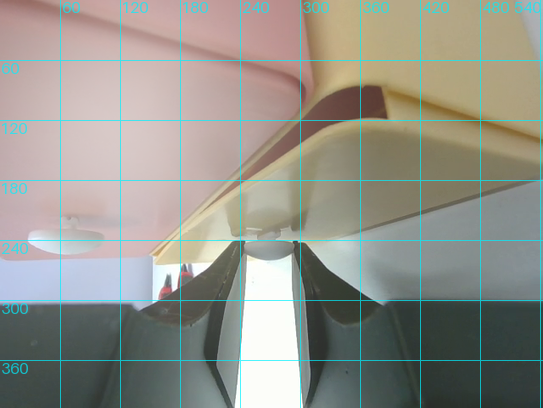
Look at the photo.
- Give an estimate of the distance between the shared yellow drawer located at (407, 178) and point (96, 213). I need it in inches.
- 3.5 inches
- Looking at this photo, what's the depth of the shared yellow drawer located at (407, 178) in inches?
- 3.0 inches
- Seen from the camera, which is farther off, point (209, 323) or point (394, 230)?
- point (394, 230)
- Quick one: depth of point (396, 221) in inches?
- 5.2 inches
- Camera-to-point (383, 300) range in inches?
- 5.3 inches
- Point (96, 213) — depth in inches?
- 4.0 inches
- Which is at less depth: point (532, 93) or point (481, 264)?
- point (532, 93)
